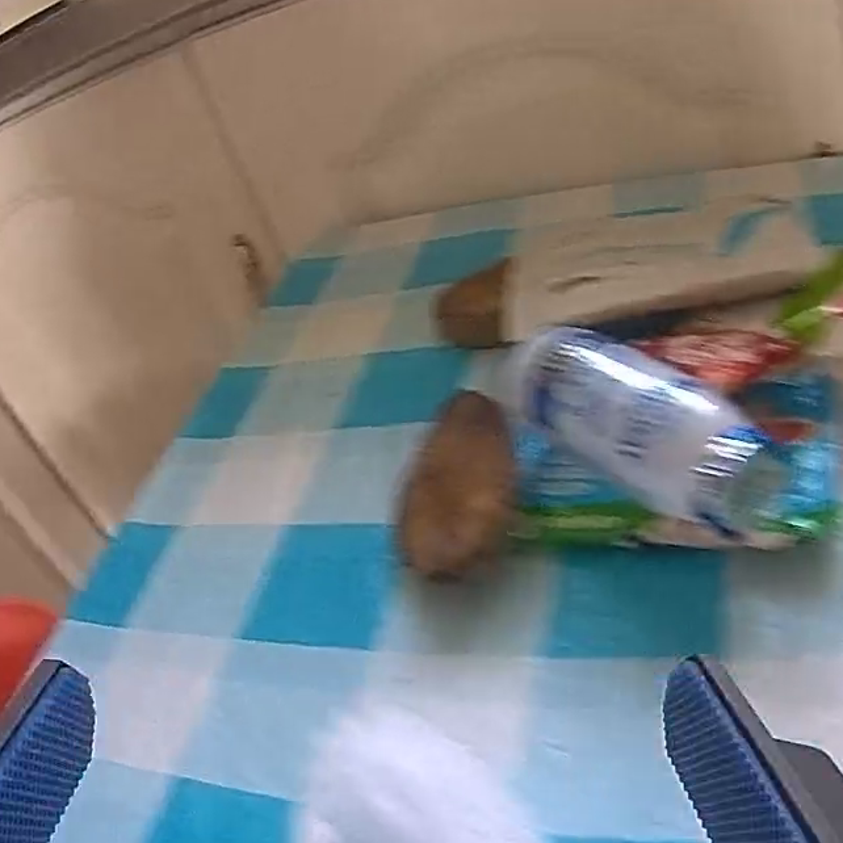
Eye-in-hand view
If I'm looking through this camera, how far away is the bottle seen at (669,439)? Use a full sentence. Along the camera's viewing axis, the bottle seen at (669,439) is 21.5 centimetres out.
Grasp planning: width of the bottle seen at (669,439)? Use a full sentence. A grasp on the bottle seen at (669,439) requires a jaw opening of about 3.7 centimetres.
